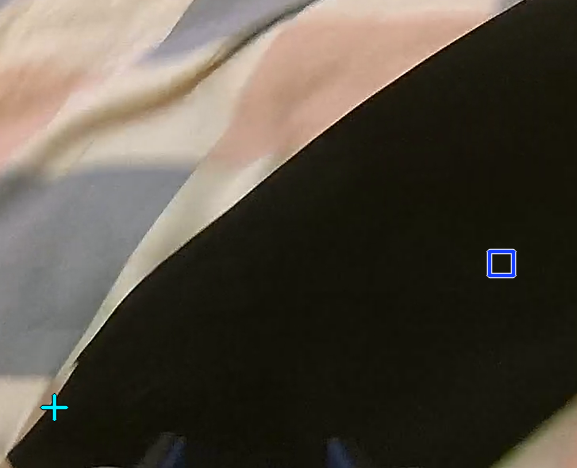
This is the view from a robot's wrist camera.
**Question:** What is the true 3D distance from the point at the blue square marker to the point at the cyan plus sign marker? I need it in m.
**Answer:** It comes to 0.222 meters.

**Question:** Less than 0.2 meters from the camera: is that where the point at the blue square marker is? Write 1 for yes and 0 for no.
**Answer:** 0

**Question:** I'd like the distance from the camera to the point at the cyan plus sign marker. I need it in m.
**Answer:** Estimated at 0.229 meters.

